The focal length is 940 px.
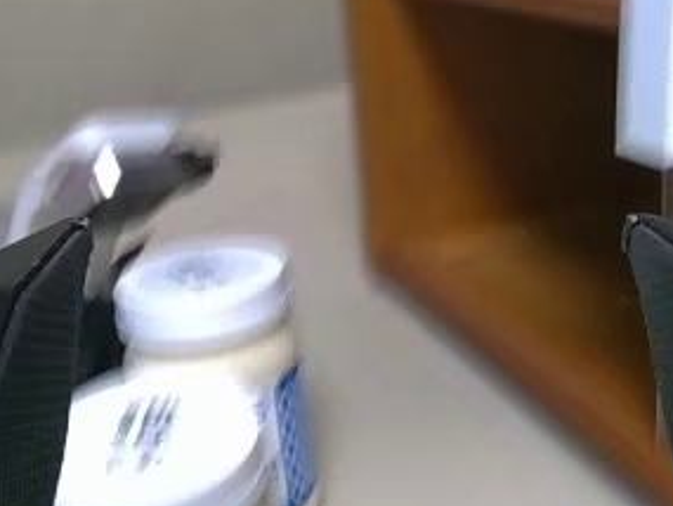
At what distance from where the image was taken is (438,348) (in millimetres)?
434

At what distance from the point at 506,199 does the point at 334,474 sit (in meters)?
0.19

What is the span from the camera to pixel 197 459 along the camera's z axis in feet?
0.72

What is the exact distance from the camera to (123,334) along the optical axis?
0.950 ft

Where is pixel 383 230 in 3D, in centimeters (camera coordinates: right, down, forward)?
(2.2, -1.2, 46.5)

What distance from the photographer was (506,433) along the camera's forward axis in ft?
1.23

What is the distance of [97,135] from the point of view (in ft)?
1.02

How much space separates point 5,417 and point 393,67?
0.38 m

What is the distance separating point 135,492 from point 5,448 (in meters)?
0.14

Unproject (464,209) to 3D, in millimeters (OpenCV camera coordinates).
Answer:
(63, -23, 474)

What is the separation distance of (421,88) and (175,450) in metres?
0.27

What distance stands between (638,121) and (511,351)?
0.15m

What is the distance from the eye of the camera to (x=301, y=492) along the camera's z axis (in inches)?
12.31

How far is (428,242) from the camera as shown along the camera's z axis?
473 millimetres

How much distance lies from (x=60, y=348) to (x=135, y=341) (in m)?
0.19

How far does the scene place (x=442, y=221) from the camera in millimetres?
473

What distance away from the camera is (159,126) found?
330 millimetres

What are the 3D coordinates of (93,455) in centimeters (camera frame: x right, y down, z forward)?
(-5.9, 4.8, 22.2)
